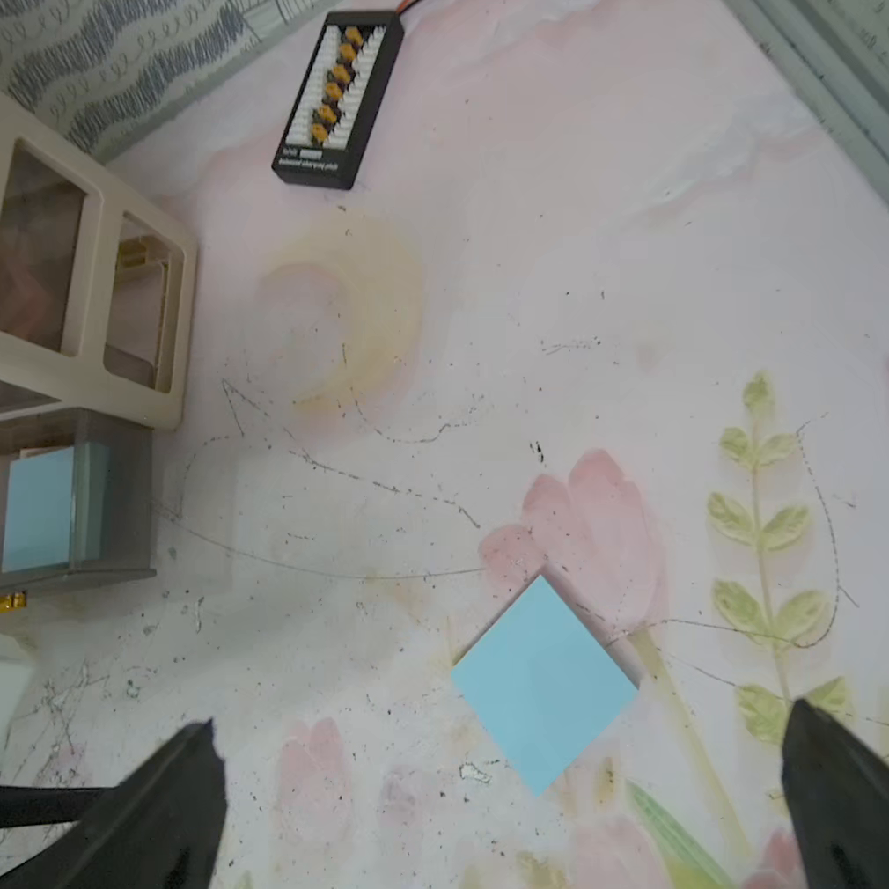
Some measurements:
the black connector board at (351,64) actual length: 147 mm.
